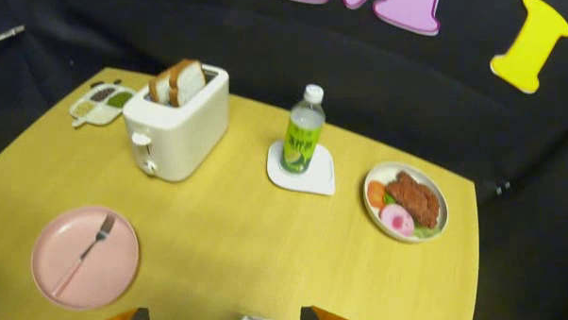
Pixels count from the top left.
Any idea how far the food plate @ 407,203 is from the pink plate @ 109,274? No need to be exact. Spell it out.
five hundred sixty millimetres
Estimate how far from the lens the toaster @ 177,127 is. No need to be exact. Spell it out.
four hundred seventy-six millimetres
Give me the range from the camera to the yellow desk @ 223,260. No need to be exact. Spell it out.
four hundred seventy-seven millimetres
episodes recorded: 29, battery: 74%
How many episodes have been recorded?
29 episodes have been recorded.
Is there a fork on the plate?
Yes, there is.
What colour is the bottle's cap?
White.
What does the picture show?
A yellow table against a dark backdrop holds a toaster with bread, a bottle on a white coaster, a bowl of food, a divided dish and a pink plate with a fork.
